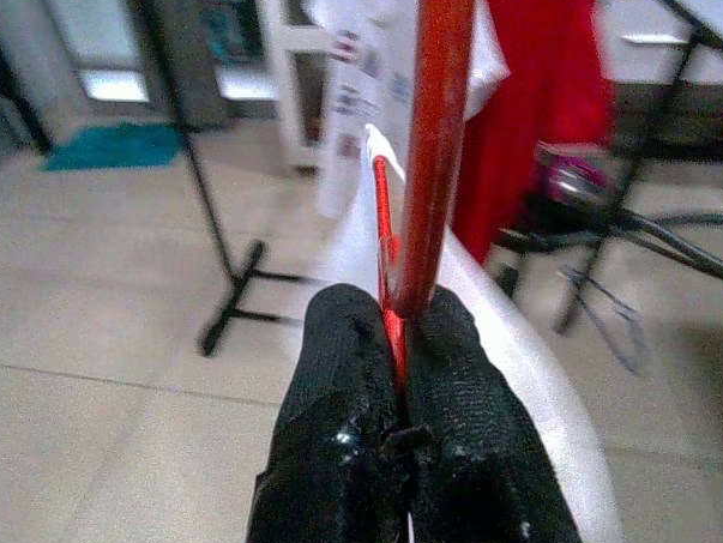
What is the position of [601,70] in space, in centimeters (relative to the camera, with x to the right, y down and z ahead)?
(28.1, -23.6, 56.3)

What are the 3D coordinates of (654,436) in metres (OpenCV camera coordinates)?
(0.547, 0.310, 0.910)

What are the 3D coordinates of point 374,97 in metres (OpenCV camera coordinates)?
(0.022, -0.289, 0.799)

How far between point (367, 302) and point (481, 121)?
65.1cm

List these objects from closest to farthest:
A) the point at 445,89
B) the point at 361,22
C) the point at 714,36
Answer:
the point at 445,89 < the point at 714,36 < the point at 361,22

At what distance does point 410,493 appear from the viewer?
0.199ft

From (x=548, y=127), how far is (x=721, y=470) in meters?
0.713

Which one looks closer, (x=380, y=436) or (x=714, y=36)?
(x=380, y=436)

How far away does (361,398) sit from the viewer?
0.063 metres

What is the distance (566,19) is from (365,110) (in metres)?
0.367

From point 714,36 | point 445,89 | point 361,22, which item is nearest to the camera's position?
point 445,89

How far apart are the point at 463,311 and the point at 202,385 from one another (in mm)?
1007

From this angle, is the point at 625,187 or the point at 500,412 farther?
the point at 625,187

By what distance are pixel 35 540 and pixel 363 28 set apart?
3.345 feet

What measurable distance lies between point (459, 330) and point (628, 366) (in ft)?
3.614

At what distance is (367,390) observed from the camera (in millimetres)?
64

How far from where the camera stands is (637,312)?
1116 mm

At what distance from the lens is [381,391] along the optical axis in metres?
0.065

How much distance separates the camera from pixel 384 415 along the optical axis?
0.063 metres

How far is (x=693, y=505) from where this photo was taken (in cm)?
83.9

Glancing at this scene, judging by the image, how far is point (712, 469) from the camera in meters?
0.873

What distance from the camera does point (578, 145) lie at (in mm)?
618
